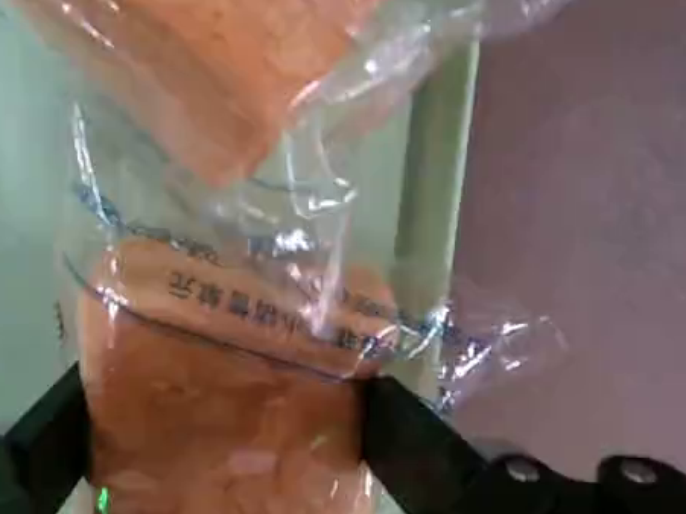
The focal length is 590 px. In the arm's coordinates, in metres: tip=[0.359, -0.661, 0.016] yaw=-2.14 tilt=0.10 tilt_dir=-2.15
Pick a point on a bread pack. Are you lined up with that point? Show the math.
Bread pack: at (228, 423)
Where the gripper would land: (243, 377)
Error right in the image ~ -0.004 m
Error up in the image ~ 0.008 m (measured parallel to the ground, though from here the point appears below the landing spot)
Image right, in the arm's axes = (cos(yaw), sin(yaw)) = (cos(-2.14), sin(-2.14)) = (-0.539, -0.842)
Image up, in the arm's axes = (-sin(yaw), cos(yaw)) = (0.842, -0.539)
Move = error right * image right + error up * image up = -0.004 * (-0.539, -0.842) + 0.008 * (0.842, -0.539) = (0.009, -0.001) m
Goal = tip + move = (0.359, -0.661) + (0.009, -0.001) = (0.368, -0.662) m
Distance to move = sqrt(0.009**2 + (-0.001)**2) = 0.009 m
Lined up (within 0.02 m)? 0.009 < 0.02, so yes
